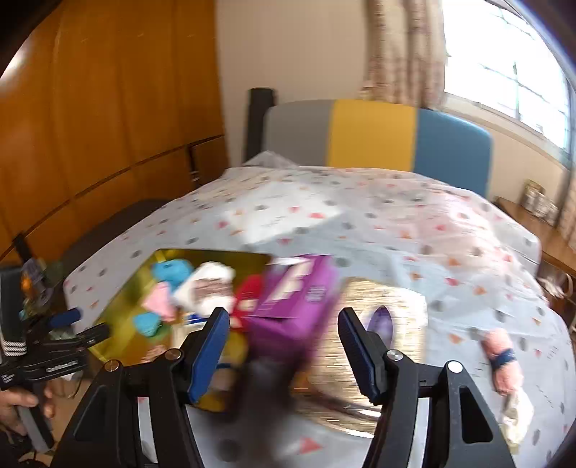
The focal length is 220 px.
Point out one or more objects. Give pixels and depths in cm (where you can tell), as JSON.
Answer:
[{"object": "blue band", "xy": [502, 356]}, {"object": "purple box", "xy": [298, 302], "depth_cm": 19.2}]

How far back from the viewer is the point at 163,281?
1.133 feet

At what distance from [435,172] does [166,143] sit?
4.496 feet

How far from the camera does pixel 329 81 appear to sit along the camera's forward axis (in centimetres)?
92.3

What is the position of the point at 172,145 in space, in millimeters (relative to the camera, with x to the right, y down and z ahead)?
(-654, -628, 1091)

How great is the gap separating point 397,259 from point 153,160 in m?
1.247

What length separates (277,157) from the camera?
1032 millimetres

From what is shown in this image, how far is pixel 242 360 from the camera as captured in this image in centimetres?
22.7

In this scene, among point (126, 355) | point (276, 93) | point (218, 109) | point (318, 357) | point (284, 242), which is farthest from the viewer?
point (218, 109)

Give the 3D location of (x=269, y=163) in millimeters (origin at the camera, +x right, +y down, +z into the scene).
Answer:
(-68, -442, 1055)

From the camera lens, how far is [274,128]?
1.019 meters

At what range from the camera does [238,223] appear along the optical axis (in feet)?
1.857

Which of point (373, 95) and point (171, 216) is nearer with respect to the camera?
point (171, 216)

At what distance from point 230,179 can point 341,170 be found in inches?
19.73

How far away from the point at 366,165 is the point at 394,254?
0.559m

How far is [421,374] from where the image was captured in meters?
0.062

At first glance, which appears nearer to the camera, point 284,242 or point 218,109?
point 284,242

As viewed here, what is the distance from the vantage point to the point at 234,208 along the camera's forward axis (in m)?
0.629
